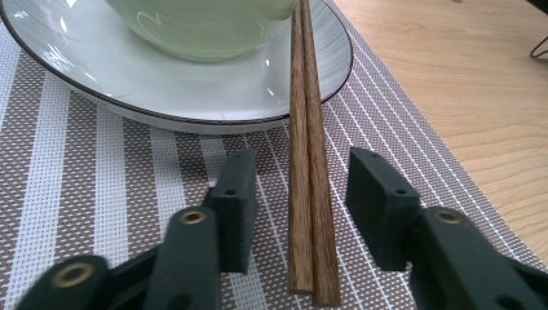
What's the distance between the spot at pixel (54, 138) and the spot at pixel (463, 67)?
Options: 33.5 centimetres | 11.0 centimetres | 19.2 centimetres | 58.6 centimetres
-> 33.5 centimetres
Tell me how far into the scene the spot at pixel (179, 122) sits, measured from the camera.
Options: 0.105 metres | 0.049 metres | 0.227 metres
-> 0.105 metres
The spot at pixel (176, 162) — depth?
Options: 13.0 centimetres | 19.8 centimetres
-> 13.0 centimetres
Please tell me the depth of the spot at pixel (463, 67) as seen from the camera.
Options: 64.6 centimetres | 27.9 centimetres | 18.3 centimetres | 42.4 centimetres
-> 27.9 centimetres
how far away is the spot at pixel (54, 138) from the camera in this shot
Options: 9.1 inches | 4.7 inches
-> 4.7 inches
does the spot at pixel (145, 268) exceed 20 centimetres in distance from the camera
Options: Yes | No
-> No
